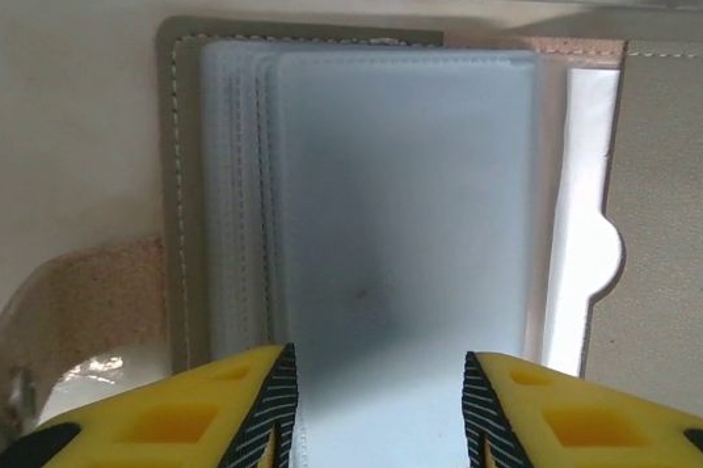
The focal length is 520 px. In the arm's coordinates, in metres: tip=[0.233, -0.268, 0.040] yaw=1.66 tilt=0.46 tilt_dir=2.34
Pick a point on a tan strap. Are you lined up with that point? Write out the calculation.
Tan strap: pixel (71, 287)
Spot straight below the gripper: (359, 345)
Error right in the image: about -0.053 m
Error up in the image: about 0.014 m
Image right, in the arm's axes = (cos(yaw), sin(yaw)) = (cos(1.66), sin(1.66)) = (-0.089, 0.996)
Image up, in the arm's axes = (-sin(yaw), cos(yaw)) = (-0.996, -0.089)
Move = error right * image right + error up * image up = -0.053 * (-0.089, 0.996) + 0.014 * (-0.996, -0.089) = (-0.009, -0.054) m
New position = tip + move = (0.233, -0.268) + (-0.009, -0.054) = (0.224, -0.322) m
Length of the move = sqrt((-0.009)^2 + (-0.054)^2) = 0.055 m
Lined up (within 0.02 m)? 0.055 >= 0.02, so no
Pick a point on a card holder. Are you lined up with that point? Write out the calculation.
Card holder: pixel (399, 235)
Spot straight below the gripper: (359, 345)
Error right in the image: about 0.009 m
Error up in the image: about 0.022 m
Image right, in the arm's axes = (cos(yaw), sin(yaw)) = (cos(1.66), sin(1.66)) = (-0.089, 0.996)
Image up, in the arm's axes = (-sin(yaw), cos(yaw)) = (-0.996, -0.089)
Move = error right * image right + error up * image up = 0.009 * (-0.089, 0.996) + 0.022 * (-0.996, -0.089) = (-0.023, 0.007) m
New position = tip + move = (0.233, -0.268) + (-0.023, 0.007) = (0.210, -0.261) m
Length of the move = sqrt((-0.023)^2 + 0.007^2) = 0.024 m
Lined up (within 0.02 m)? 0.024 >= 0.02, so no
